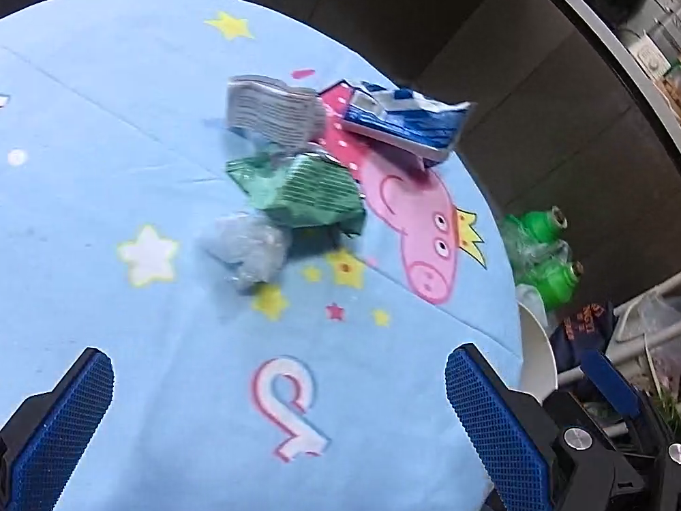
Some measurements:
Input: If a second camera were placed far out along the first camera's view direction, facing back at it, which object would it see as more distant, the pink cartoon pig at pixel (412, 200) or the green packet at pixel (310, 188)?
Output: the green packet
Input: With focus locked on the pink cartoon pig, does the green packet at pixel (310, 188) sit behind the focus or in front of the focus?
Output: in front of the focus
